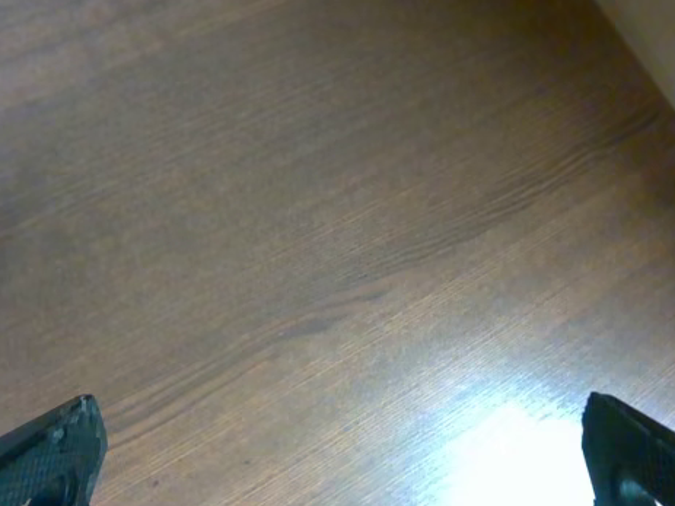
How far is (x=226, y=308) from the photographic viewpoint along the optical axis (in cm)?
36.0

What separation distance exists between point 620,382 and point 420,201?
0.229 meters

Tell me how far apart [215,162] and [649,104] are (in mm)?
439

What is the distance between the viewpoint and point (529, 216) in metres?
0.427

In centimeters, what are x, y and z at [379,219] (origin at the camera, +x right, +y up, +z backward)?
(3.5, 2.8, -40.0)

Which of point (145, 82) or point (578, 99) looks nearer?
point (145, 82)

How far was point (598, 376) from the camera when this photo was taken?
1.315 feet

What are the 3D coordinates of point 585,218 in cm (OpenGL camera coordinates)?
(22.8, 3.2, -43.7)

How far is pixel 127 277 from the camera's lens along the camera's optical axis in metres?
0.352

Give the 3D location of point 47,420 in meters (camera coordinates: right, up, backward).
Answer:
(-0.049, -0.028, -0.079)

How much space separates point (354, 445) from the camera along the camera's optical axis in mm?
353

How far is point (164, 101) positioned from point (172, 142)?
0.038 m

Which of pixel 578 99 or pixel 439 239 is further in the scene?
pixel 578 99

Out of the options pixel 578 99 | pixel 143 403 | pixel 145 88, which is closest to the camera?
pixel 143 403

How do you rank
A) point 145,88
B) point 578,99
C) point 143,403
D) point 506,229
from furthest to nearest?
point 578,99 → point 506,229 → point 145,88 → point 143,403

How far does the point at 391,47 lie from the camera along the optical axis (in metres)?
0.445

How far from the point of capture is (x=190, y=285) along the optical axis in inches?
14.14

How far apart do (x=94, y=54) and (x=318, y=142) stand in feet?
0.661

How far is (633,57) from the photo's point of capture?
496 millimetres

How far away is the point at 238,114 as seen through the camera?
0.400 m

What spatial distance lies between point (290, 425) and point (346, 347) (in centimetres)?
7.0

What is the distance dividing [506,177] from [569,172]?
6.6 cm

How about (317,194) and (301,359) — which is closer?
(301,359)
